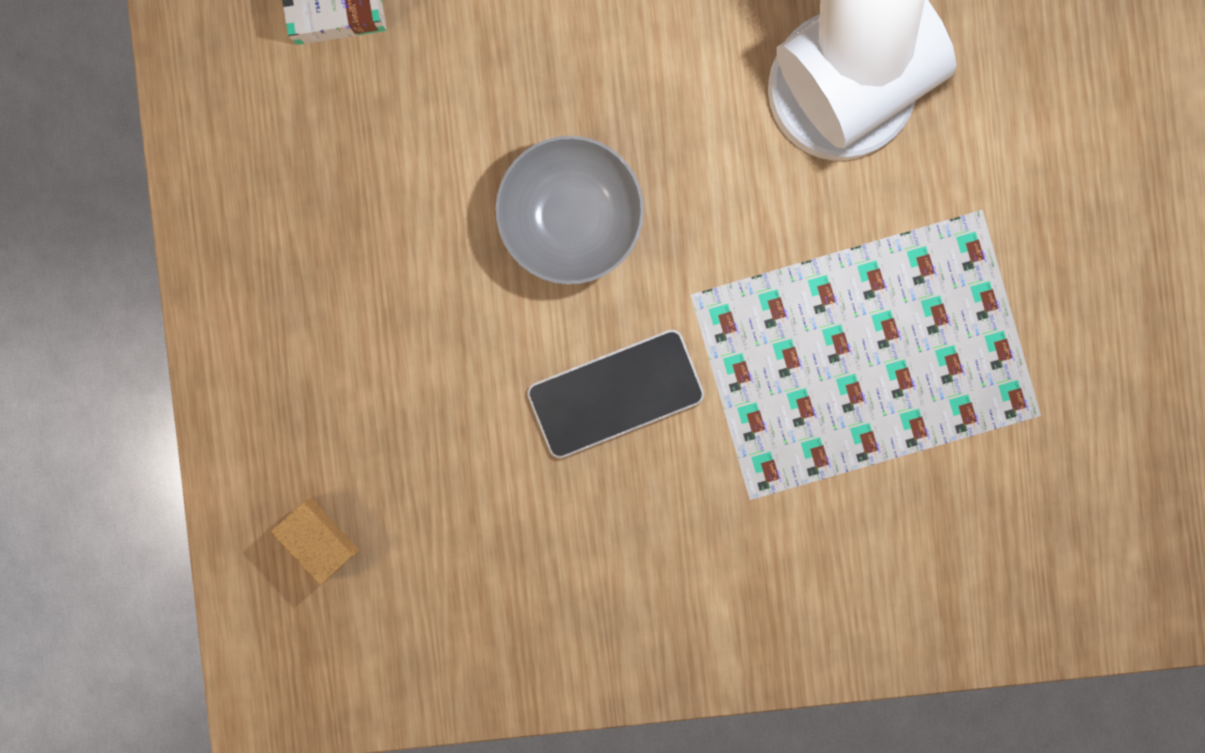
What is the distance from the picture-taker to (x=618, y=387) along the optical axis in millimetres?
1305

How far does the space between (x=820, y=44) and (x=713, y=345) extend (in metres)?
0.318

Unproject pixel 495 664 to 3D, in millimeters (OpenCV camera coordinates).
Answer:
(-105, 284, 1319)

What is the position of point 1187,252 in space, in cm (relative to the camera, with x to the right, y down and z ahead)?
(57.2, -12.1, 131.0)

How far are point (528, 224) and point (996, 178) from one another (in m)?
0.459

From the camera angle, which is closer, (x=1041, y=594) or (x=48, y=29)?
(x=1041, y=594)

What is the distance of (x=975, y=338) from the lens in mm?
1312

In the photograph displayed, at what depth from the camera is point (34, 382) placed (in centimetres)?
224.7

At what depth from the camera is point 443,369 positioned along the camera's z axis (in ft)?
4.309

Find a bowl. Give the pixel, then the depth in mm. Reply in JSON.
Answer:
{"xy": [570, 210], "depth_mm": 1306}

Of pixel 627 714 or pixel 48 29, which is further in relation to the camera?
pixel 48 29

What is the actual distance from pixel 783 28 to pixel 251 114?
20.70 inches

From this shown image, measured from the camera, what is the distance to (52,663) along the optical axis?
225.7 cm

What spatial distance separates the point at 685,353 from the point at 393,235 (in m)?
0.308

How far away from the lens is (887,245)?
4.299ft

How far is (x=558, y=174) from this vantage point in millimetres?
1301

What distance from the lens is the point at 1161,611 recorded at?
51.87 inches
